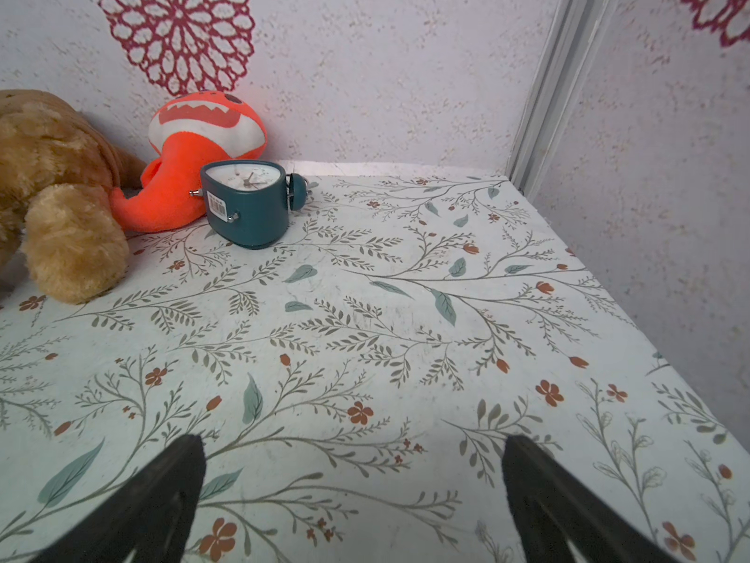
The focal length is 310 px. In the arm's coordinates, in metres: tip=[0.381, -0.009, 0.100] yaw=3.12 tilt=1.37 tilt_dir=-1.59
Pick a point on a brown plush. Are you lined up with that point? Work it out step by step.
Brown plush: pixel (15, 161)
Spot straight below the gripper: (354, 548)
Gap right in the image ≈ -0.278 m
Gap up in the image ≈ 0.207 m
Image right, in the arm's axes = (cos(yaw), sin(yaw)) = (cos(3.12), sin(3.12)) = (-1.000, 0.022)
Image up, in the arm's axes = (-sin(yaw), cos(yaw)) = (-0.022, -1.000)
Move = gap right × image right + gap up × image up = -0.278 × (-1.000, 0.022) + 0.207 × (-0.022, -1.000) = (0.273, -0.213) m
Goal = tip + move = (0.381, -0.009) + (0.273, -0.213) = (0.654, -0.222) m
Length of the move = √(0.273² + (-0.213)²) = 0.346 m
Lined up (within 0.02 m)? 0.346 ≥ 0.02, so no
